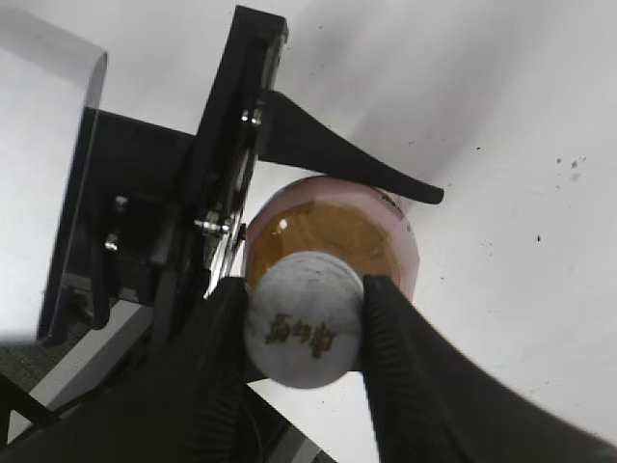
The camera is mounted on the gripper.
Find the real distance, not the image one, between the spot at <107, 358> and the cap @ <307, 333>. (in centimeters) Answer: My estimate is 59.3 cm.
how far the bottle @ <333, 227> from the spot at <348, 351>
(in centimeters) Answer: approx 4.5 cm
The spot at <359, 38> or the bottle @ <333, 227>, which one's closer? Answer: Should be the bottle @ <333, 227>.
